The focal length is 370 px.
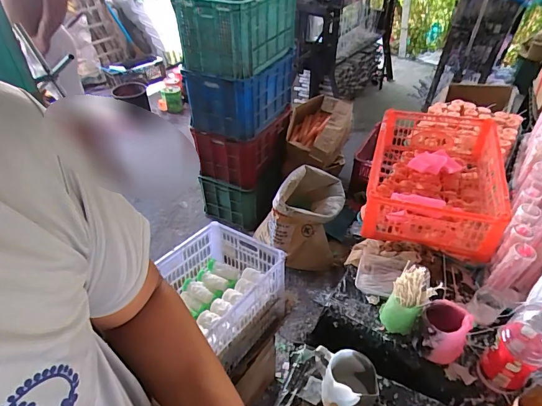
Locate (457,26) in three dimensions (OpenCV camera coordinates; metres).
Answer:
(1.141, -1.084, 2.246)

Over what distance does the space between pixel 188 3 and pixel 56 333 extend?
4.587 feet

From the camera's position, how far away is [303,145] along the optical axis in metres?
1.811

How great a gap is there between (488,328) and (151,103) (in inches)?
102.28

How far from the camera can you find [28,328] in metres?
0.212

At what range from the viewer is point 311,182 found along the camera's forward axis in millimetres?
1653

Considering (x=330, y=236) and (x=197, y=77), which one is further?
(x=330, y=236)

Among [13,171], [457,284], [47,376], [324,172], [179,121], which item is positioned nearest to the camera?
[13,171]

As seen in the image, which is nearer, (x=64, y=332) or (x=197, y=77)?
(x=64, y=332)

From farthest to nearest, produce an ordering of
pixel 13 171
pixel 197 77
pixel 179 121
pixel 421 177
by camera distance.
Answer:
pixel 179 121 → pixel 197 77 → pixel 421 177 → pixel 13 171

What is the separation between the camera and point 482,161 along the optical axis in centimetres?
110.5

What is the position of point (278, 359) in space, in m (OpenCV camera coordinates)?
(0.030, 0.610, 1.430)

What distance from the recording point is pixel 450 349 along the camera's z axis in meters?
0.716

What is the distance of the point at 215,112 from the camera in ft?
5.080

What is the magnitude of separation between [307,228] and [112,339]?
3.934ft

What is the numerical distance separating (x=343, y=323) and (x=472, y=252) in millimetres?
361

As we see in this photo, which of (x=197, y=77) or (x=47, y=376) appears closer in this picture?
(x=47, y=376)

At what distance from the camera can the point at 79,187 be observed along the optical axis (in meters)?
0.245

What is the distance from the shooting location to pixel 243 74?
1399 mm

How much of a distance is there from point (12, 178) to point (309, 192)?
4.966ft

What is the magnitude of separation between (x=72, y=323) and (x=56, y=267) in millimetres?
42

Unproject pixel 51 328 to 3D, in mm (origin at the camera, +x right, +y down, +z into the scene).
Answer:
(-136, 77, 226)

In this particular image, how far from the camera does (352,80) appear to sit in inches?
107.46
